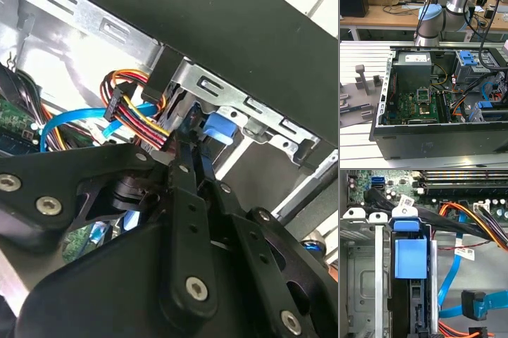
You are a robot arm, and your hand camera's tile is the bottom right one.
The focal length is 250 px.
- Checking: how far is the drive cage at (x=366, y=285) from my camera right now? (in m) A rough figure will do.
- Roughly 0.31 m from the viewpoint.
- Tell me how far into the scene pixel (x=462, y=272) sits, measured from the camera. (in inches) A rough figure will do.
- Close to 13 in.
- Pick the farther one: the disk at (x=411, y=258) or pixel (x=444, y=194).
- I'd go with pixel (x=444, y=194).
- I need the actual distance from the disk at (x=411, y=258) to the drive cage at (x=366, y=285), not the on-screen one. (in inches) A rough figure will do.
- They're about 7 in apart.
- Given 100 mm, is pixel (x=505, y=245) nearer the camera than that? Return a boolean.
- False
